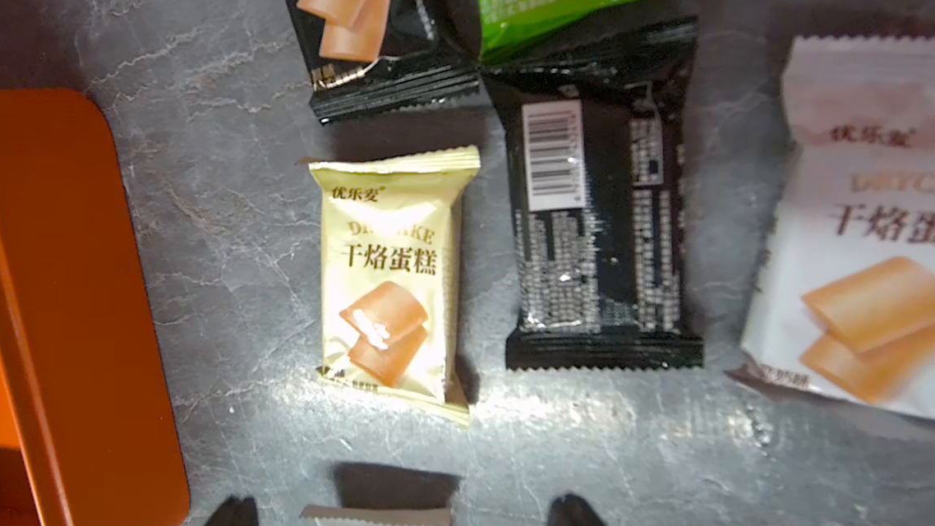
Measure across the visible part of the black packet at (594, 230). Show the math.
Physical size ≈ 8.3 cm
Opposite edges: (590, 44), (597, 368)
Size in pixels = √((597 - 590)² + (368 - 44)²) = 324 px
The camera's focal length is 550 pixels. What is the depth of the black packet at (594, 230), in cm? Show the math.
Distance = focal length · physical size / size in pixels = 550 · 8.3 / 324 = 14.1 cm
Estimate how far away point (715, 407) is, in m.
0.161
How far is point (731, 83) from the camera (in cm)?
14.3
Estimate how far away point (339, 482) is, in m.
0.213
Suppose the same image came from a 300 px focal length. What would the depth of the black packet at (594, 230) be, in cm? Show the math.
Distance = focal length · physical size / size in pixels = 300 · 8.3 / 324 = 7.7 cm
